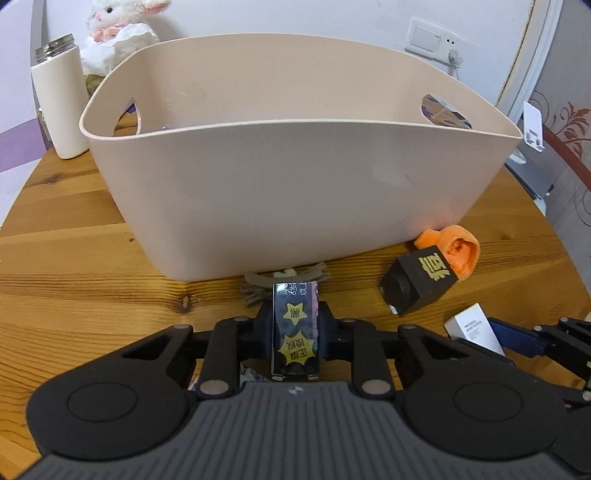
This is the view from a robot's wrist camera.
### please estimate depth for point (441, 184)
15.1 centimetres.

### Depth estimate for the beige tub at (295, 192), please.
12.1 centimetres.

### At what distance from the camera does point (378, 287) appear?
19.3 centimetres.

